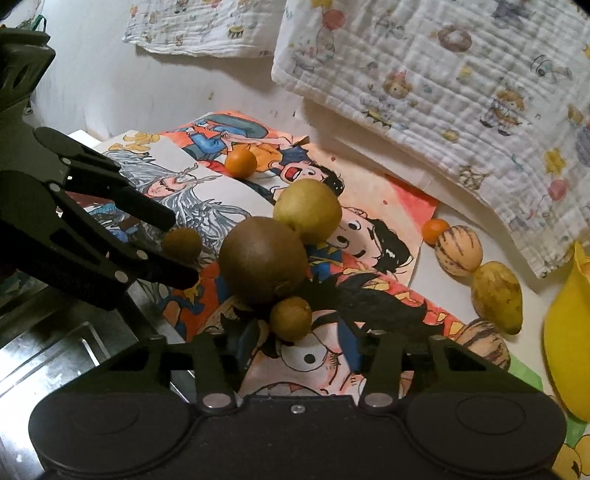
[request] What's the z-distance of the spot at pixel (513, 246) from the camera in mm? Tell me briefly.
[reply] I'd estimate 272 millimetres.
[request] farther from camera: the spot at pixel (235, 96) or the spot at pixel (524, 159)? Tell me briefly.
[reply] The spot at pixel (235, 96) is the more distant one.
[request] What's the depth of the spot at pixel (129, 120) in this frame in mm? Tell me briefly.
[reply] Roughly 608 millimetres.
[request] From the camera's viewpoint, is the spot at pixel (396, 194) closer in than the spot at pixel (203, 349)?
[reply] No.
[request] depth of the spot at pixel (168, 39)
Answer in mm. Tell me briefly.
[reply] Roughly 381 millimetres.
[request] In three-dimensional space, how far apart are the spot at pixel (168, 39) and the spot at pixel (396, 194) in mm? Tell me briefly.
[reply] The distance is about 527 millimetres.
